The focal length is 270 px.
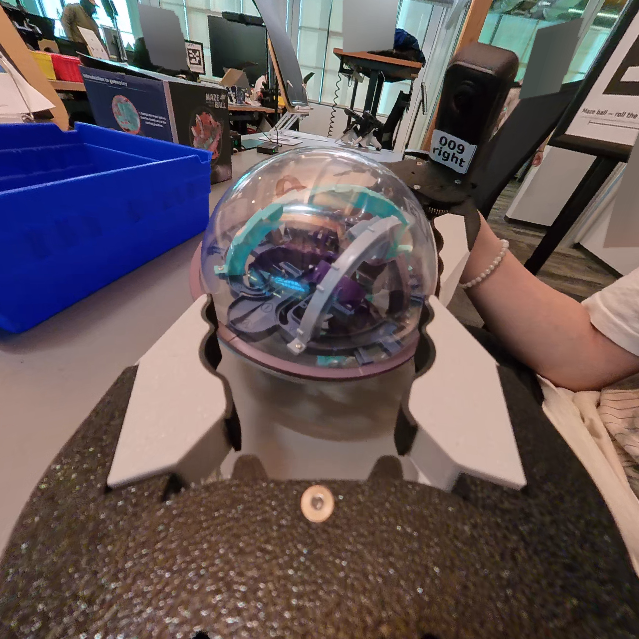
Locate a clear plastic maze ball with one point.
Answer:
(316, 263)

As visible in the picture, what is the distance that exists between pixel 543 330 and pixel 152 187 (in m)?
0.437

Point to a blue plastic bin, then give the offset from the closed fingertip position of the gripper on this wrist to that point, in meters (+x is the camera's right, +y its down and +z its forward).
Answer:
[86, 214], offset (-0.196, -0.074, 0.073)

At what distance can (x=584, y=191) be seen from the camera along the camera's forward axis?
21.83 inches

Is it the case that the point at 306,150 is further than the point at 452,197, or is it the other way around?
the point at 452,197

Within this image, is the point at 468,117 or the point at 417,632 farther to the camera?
the point at 468,117

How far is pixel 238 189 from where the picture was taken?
0.461 ft

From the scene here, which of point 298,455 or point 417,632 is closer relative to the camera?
point 417,632

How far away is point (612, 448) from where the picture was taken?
0.242 metres

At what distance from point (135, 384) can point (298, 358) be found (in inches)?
2.52

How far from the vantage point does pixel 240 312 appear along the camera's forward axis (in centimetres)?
13.0

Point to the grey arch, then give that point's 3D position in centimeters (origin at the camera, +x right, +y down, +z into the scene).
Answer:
(333,274), at (0.6, -2.0, 11.8)

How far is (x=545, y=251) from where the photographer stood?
645mm

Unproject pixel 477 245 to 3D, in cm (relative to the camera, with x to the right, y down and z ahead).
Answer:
(17.3, -8.1, 29.4)

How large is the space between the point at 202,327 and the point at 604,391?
390 millimetres

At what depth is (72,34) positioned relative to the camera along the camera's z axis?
3624 millimetres

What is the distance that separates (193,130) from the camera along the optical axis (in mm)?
492

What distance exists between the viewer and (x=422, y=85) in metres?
3.144

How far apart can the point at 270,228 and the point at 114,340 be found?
0.185 meters

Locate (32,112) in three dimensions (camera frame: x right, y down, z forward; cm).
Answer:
(-36.6, -26.4, 34.2)
